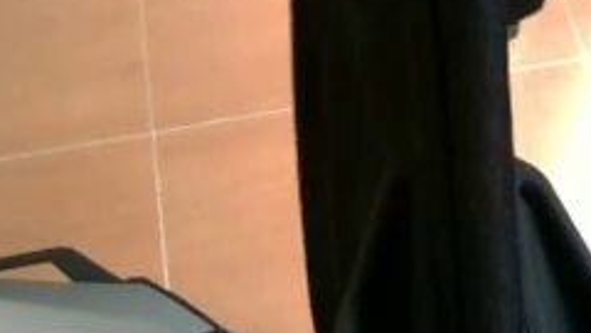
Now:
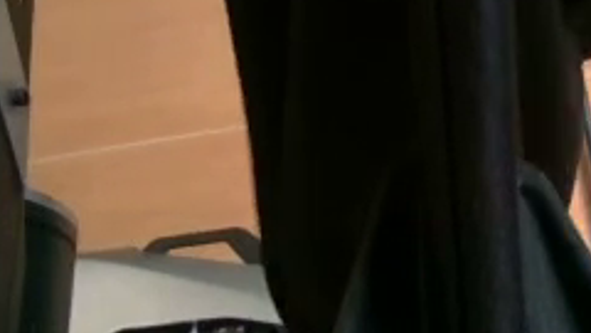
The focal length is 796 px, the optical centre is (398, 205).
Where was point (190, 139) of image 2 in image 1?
[0, 163]
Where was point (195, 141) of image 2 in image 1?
[5, 166]
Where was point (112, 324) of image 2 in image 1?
out of view
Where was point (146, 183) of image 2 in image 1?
out of view
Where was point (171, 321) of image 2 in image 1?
out of view
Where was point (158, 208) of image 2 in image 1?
out of view
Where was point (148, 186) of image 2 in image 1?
out of view
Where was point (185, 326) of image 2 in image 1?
out of view
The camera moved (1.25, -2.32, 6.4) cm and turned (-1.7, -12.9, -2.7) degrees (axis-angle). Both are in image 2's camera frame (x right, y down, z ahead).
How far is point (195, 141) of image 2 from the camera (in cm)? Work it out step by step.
Match in image 1: (5, 166)
Lens distortion: small
With the camera's turn undone = (5, 166) rotated by (1.7, 12.9, 2.7) degrees = (211, 133)
Shift in x = 211 - 195 = 16 px
Pixels from centre = 211 - 398 = -187 px
Depth = (focal length * move right - pixels from centre * move ahead) / shift = (796 * 1.25 - (-187) * 6.4) / 16 = (995 - (-1196.8)) / 16 = 2191.8 / 16 = 137.0 cm
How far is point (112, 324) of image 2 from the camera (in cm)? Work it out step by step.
Match in image 1: out of view, so can't triangulate
Depth by eye ~ 103.2 cm
